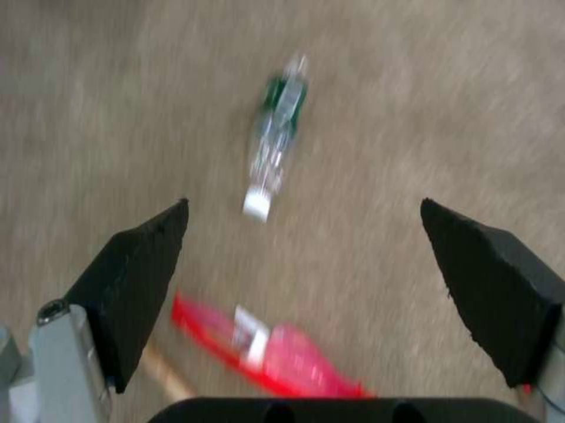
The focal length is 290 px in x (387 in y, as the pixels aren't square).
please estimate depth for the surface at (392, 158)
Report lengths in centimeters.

Its depth is about 49.4 cm.

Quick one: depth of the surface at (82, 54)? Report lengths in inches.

Roughly 18.0 in.

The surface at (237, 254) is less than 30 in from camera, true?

Yep

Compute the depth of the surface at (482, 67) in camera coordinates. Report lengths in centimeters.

It's roughly 62.0 cm from the lens.

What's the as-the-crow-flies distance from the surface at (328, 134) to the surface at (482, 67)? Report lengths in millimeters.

The distance is about 405 mm.

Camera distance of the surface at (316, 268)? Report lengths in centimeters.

Somewhere near 40.6 cm.

